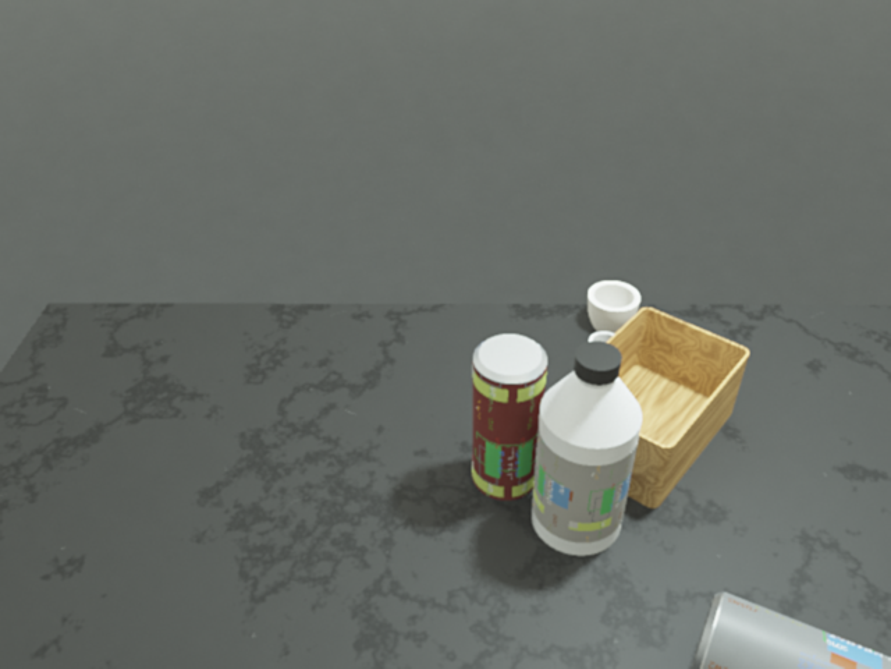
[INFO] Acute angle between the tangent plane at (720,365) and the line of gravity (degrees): 0
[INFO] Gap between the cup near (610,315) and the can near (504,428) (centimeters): 18.3
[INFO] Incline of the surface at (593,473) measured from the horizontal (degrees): 90
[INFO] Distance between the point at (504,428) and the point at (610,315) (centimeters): 24.1
